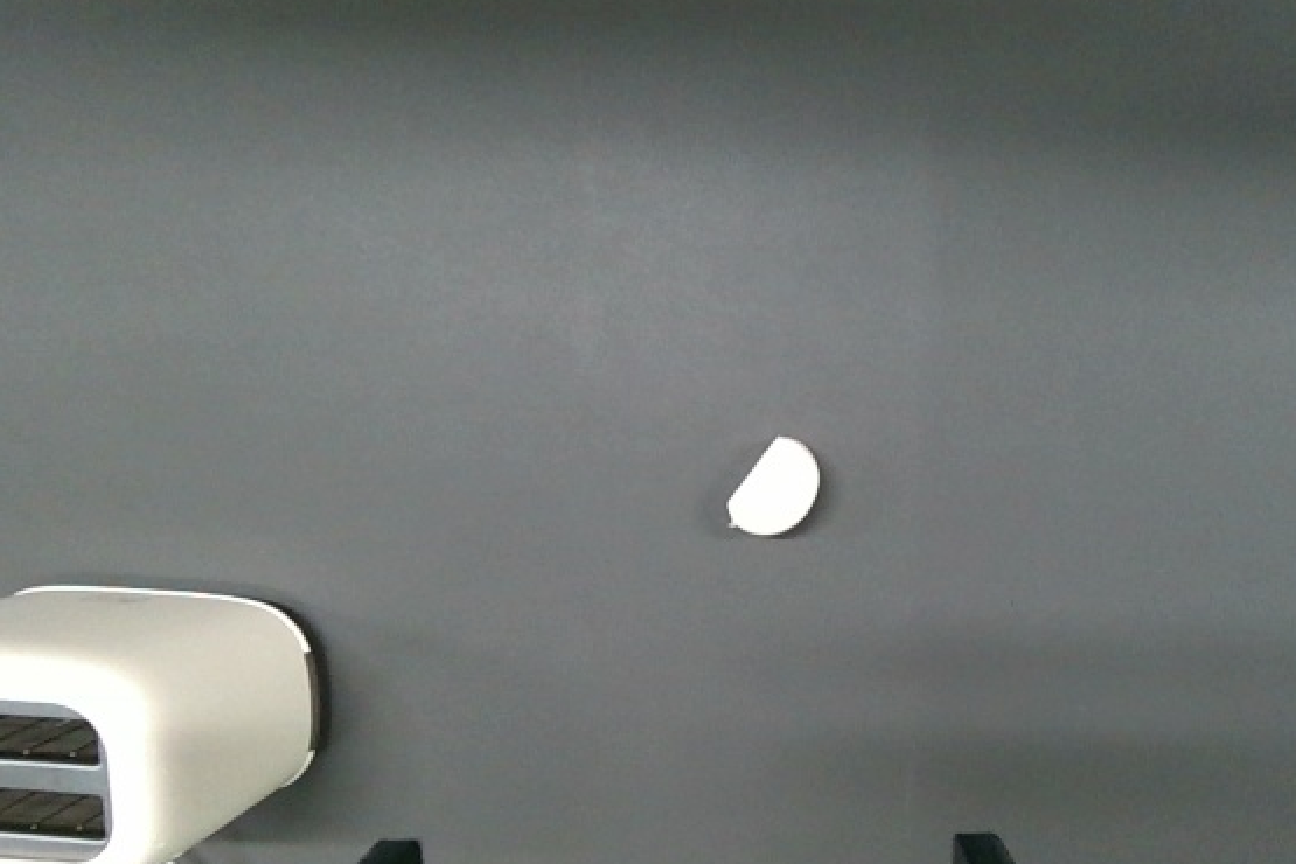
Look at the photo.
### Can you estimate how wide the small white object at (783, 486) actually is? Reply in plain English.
About 4.3cm across.

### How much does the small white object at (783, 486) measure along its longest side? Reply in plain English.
It's about 6.2cm long.

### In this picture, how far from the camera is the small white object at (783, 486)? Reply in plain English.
55.6cm or so.

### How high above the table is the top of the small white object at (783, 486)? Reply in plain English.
Its top is 2.0cm up.

